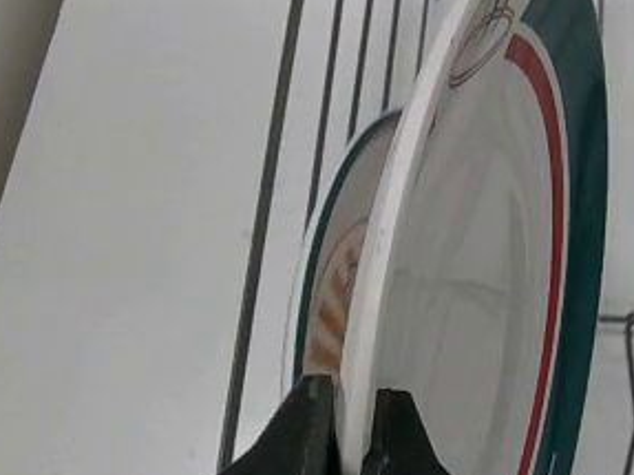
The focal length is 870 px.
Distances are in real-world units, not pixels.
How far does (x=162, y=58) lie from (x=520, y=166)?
0.356m

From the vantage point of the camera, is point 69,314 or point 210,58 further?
point 210,58

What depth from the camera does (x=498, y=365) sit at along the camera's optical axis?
8.31 inches

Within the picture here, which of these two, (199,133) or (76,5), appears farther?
(76,5)

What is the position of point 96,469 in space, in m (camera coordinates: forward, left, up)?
(0.439, 0.110, -0.117)

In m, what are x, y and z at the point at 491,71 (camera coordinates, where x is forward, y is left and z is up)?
(0.180, -0.036, 0.034)

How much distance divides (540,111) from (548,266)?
44 millimetres

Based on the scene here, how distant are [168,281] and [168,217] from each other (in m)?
0.037

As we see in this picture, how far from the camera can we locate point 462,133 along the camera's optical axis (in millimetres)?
177

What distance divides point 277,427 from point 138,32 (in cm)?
45.0

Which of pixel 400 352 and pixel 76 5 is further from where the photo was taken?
pixel 76 5

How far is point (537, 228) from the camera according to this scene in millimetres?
217

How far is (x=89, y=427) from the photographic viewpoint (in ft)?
1.471

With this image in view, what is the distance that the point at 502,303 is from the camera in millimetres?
207

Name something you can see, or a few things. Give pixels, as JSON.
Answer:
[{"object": "ring plate", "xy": [482, 255]}]

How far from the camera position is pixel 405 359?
0.167 metres

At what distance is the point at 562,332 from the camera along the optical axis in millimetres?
239

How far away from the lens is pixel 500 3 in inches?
6.64
